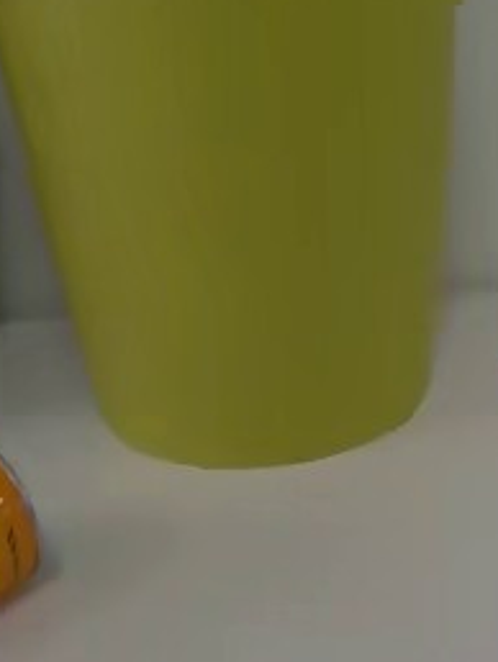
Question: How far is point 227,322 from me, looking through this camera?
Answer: roughly 38.0 cm

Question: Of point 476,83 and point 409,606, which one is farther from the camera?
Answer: point 476,83

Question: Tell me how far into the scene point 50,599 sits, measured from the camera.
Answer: roughly 33.8 cm

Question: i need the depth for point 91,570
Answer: roughly 35.1 cm

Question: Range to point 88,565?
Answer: roughly 35.4 cm

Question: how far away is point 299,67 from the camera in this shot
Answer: roughly 33.5 cm

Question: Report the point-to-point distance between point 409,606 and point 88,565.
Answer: roughly 11.2 cm

